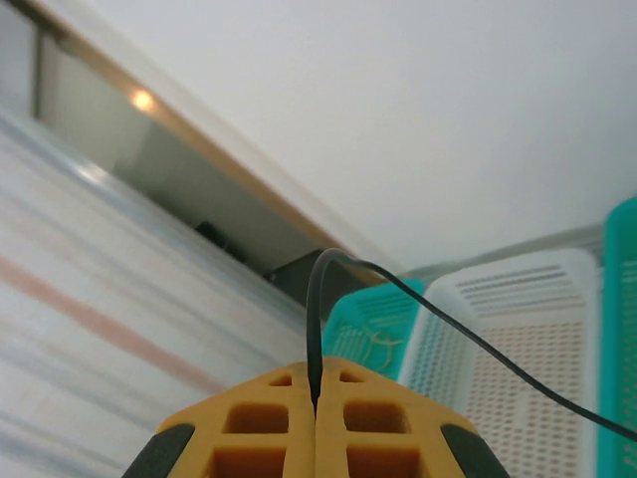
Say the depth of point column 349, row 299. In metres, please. That's 0.858 metres.
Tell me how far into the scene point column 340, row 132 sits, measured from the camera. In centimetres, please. Point column 340, row 132 sits about 61.6 centimetres away.
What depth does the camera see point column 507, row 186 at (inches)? It's about 22.5 inches away.
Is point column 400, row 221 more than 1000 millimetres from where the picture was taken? Nope.
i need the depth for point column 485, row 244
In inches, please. Close to 27.3 inches.
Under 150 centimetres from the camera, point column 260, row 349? Yep.
